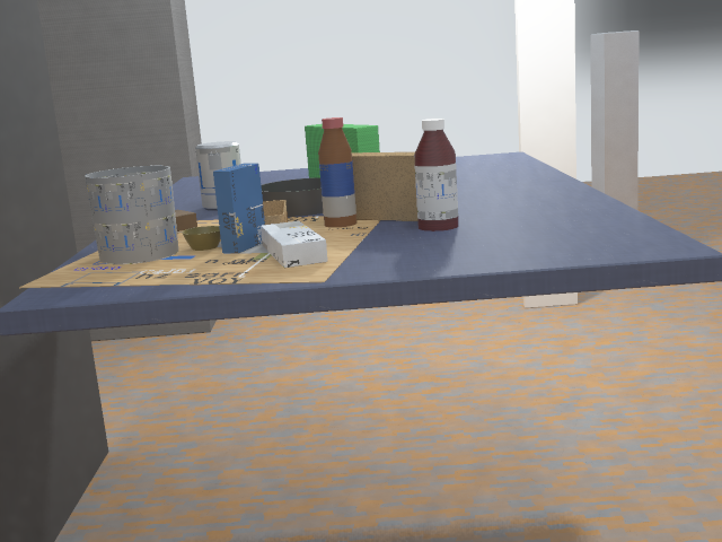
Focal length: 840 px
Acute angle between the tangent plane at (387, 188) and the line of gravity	0°
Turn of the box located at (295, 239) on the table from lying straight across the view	73°
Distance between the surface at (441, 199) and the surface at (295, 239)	22.8 centimetres
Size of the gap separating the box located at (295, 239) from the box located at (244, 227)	0.9 centimetres
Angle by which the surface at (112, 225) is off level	88°
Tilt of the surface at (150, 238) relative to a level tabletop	88°
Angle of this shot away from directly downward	76°
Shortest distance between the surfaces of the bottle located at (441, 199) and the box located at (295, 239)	16.1 centimetres
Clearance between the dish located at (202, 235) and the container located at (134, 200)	0.6 centimetres
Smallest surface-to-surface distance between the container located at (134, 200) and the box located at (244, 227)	6.4 centimetres
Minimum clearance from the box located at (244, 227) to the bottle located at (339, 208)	10.8 centimetres
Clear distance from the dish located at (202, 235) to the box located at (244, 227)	1.9 centimetres
